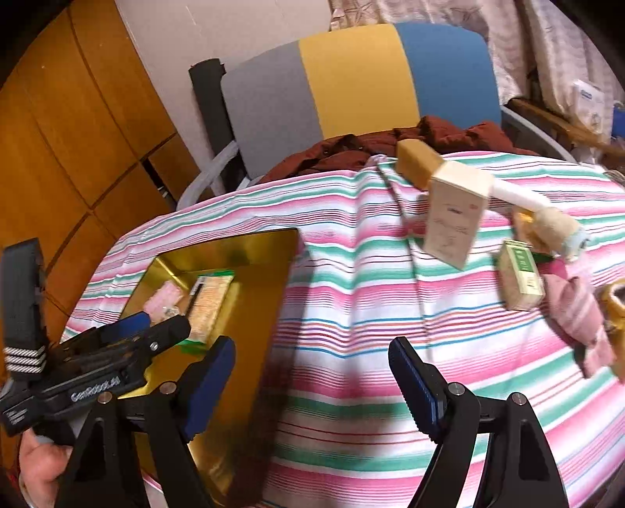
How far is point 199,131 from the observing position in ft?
3.70

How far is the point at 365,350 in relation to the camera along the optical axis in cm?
19.8

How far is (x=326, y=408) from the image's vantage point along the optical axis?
0.579ft

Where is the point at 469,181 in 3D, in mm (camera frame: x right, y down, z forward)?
(134, -78, 160)

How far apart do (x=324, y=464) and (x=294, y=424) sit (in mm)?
43

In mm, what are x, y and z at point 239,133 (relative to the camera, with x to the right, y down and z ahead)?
(-307, -600, 867)

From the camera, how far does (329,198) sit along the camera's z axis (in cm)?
36.2

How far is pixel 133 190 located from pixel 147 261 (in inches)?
28.36

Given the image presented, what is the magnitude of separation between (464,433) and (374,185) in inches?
13.99

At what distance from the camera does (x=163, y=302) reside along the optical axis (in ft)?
0.96

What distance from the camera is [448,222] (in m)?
0.19

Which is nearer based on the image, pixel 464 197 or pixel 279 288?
pixel 464 197

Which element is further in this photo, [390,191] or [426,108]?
[426,108]

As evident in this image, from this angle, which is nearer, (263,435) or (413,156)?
(263,435)

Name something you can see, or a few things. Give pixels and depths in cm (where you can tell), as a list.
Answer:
- striped tablecloth [350, 312]: 23.3 cm
- cream carton [453, 219]: 18.5 cm
- small green-printed box [522, 275]
- pink striped pouch [578, 317]
- tan block [415, 162]: 29.8 cm

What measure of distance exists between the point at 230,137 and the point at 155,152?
44.2cm

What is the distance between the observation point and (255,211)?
15.46 inches

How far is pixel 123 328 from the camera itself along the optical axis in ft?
0.55
